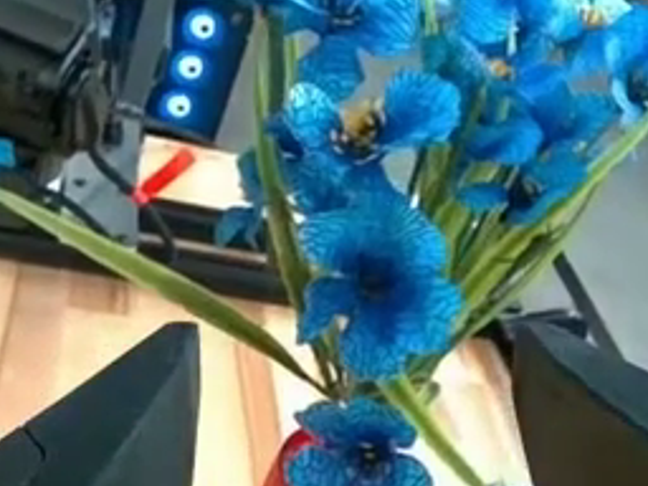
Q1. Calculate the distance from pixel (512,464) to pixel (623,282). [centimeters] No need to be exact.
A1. 216 cm

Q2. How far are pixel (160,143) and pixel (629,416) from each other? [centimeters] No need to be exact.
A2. 62 cm

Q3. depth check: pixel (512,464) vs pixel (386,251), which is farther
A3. pixel (512,464)

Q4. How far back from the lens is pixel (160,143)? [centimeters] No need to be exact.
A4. 67 cm

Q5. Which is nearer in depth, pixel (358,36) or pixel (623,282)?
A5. pixel (358,36)

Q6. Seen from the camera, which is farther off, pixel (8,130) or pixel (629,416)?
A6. pixel (8,130)

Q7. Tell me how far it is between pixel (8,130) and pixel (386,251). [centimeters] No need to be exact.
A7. 37 cm

